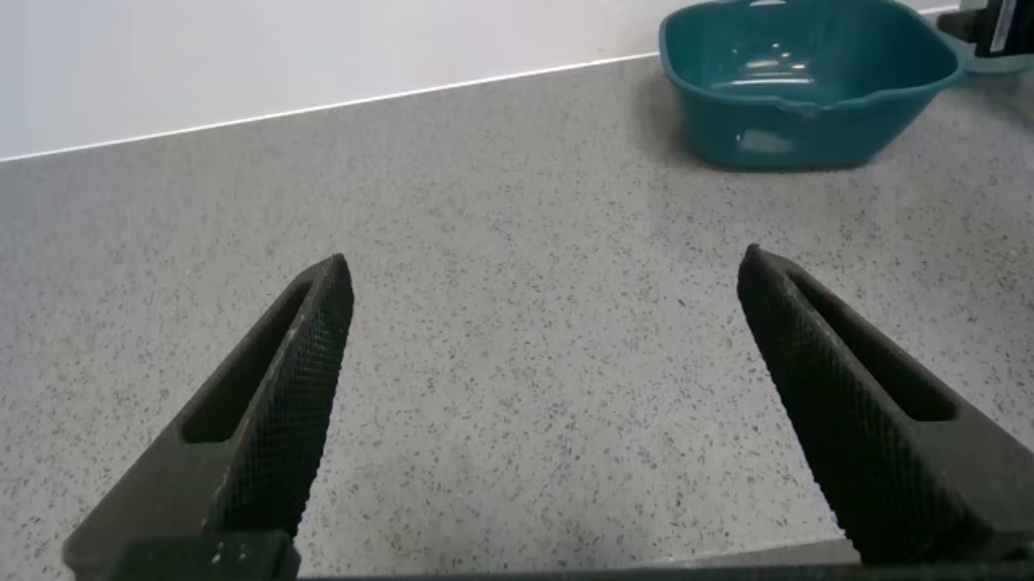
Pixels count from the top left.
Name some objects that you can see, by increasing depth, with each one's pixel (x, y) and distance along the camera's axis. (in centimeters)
- black plastic object: [908, 468]; 7.1 cm
- black plastic object: [244, 454]; 7.2 cm
- teal plastic basin: [756, 83]; 52.3 cm

